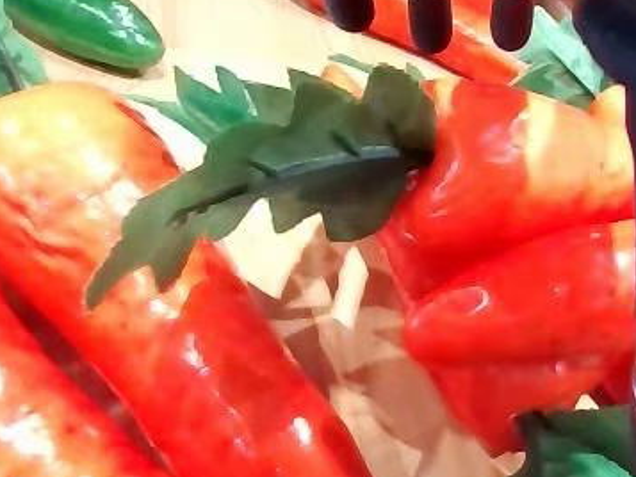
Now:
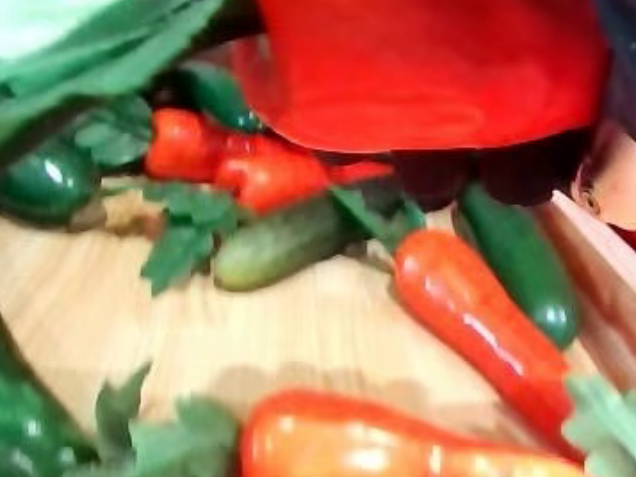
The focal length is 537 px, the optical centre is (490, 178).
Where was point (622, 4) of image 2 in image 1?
on the gripper
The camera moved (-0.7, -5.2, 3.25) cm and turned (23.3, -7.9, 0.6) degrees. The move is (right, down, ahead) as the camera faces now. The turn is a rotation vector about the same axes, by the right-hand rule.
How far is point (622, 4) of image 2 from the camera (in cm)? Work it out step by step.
In image 1: it moves with the camera, so can't triangulate
Depth by eye ≈ 6.7 cm
